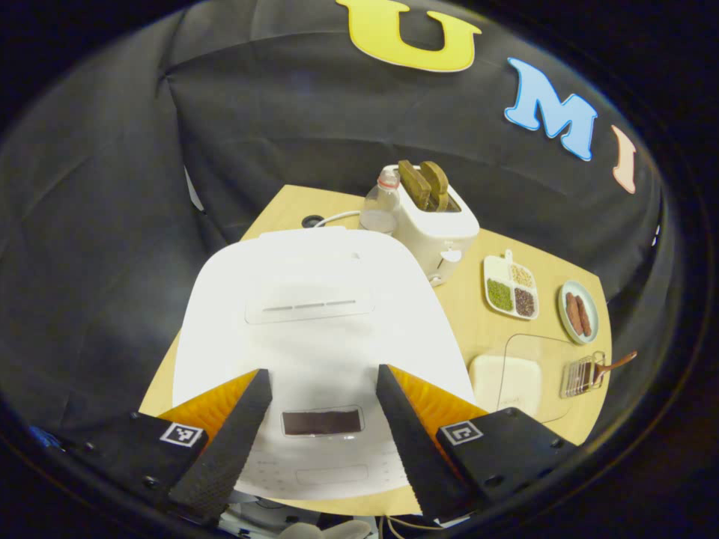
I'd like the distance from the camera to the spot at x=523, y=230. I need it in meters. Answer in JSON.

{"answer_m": 0.739}

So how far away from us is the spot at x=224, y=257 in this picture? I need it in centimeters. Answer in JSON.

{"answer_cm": 25.6}

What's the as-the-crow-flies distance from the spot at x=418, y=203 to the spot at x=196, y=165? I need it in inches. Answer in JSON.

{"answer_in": 29.5}

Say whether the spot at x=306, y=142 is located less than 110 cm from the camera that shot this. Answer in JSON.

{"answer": true}

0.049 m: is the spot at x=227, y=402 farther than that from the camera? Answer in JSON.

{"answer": true}

